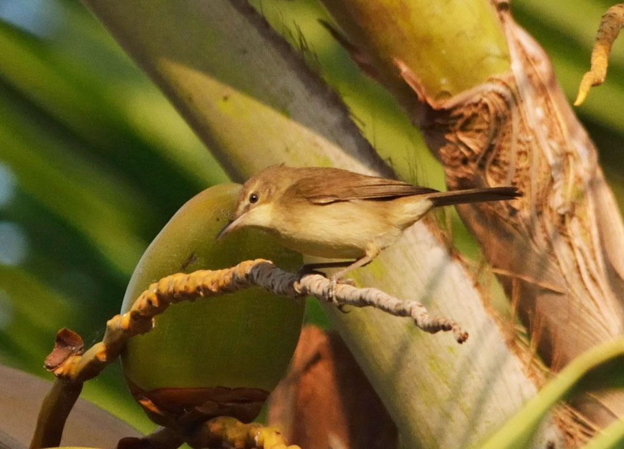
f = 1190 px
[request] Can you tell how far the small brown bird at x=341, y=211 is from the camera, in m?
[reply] 0.545 metres.
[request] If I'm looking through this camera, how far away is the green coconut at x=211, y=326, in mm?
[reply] 513 millimetres.
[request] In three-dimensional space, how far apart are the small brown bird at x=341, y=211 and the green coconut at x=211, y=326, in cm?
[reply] 8.2 centimetres.
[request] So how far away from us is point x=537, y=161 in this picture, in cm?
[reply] 51.2 centimetres.
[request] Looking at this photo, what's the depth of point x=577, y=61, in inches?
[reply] 28.0 inches.
